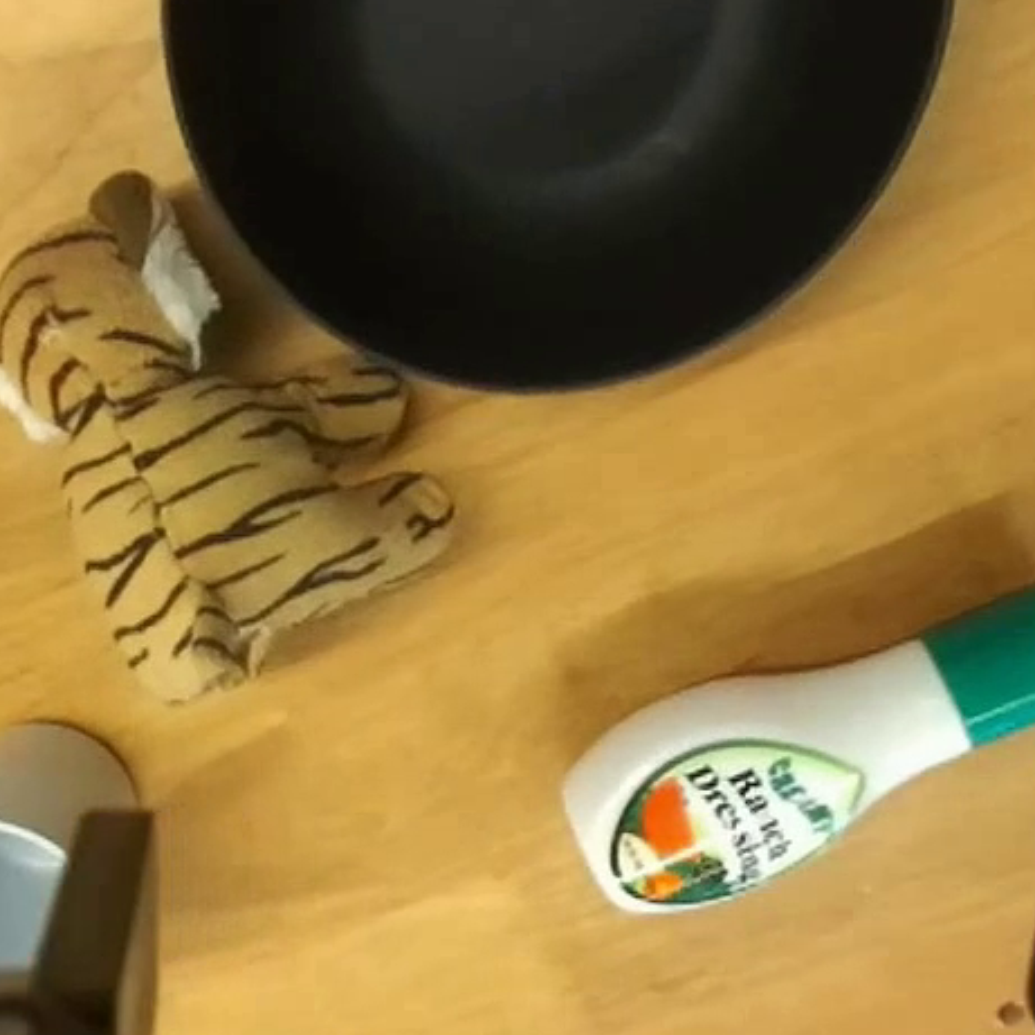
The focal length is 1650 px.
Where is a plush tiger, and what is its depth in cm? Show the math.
Position in the image: (234, 544)
Edges: (101, 187), (310, 620)
Apparent size = √((310 − 101)² + (620 − 187)²) = 481 px
Physical size ≈ 12.1 cm
Depth = focal length × physical size / apparent size = 1650 × 12.1 / 481 = 41.5 cm
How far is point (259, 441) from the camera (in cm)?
40.9
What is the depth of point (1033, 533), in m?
0.47
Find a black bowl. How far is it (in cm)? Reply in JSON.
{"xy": [553, 88], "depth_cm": 42.5}
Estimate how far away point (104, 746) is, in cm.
52.3
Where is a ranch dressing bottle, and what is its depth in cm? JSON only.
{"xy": [742, 768], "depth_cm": 46.2}
